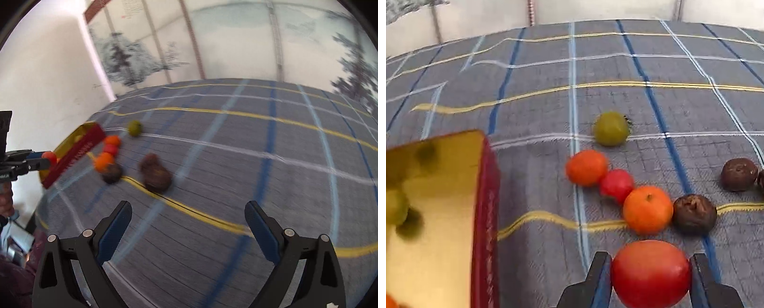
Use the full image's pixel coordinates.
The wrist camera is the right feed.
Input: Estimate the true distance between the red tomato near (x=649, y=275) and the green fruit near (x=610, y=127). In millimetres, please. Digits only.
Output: 207
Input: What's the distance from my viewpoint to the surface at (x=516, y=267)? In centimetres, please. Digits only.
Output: 20.8
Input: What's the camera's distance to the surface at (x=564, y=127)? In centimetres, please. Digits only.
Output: 32.6
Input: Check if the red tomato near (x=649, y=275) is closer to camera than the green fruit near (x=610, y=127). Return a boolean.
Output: true
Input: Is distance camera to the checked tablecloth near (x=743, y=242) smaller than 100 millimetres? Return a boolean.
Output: false
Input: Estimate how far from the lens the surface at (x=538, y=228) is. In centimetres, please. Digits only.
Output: 22.2
